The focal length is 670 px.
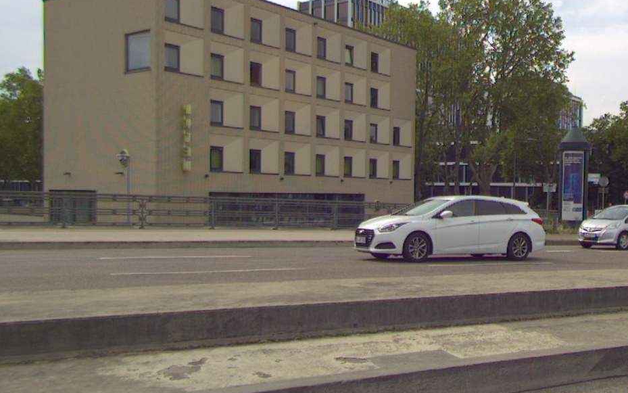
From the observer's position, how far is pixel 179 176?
135 ft

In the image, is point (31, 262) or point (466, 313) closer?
point (466, 313)

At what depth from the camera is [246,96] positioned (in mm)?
44834

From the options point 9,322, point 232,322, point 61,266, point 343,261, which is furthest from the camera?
point 343,261

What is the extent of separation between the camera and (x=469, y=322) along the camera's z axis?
21.3 feet

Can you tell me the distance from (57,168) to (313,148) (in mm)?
17048

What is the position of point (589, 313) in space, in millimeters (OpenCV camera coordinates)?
(2995, 1227, 6881)

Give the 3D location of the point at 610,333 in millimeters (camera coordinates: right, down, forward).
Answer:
(2795, 1244, 5947)

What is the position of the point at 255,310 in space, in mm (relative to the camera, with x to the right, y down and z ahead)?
(-489, 963, 5942)

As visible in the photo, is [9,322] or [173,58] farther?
[173,58]

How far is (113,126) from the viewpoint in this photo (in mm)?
42536

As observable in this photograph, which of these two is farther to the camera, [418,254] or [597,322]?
[418,254]

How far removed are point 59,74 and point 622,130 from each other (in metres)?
57.6

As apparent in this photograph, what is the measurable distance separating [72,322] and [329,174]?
149 feet

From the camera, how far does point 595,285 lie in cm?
751

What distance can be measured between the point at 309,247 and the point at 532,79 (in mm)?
50096

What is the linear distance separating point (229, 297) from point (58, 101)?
44121 mm

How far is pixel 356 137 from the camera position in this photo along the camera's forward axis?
52.9m

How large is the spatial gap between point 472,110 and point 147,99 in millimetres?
28995

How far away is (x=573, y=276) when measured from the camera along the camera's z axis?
8.13m

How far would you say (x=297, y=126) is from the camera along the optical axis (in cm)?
4832

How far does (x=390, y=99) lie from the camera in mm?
56140

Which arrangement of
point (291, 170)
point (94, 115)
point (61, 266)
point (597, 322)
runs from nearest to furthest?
point (597, 322)
point (61, 266)
point (94, 115)
point (291, 170)
